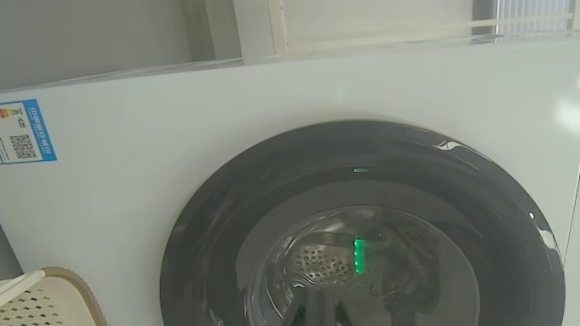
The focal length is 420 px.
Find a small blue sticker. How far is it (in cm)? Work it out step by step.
Pixel: (4, 129)
Edges: (1, 103), (9, 163)
Apparent size = sqrt((9 - 1)^2 + (163 - 103)^2) = 61 px
Real size ≈ 6.5 cm
Distance = focal length * real size / apparent size = 420 * 6.5 / 61 = 44.8 cm
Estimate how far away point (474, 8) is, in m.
1.076
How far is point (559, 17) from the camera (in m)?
1.022
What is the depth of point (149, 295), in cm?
52.7
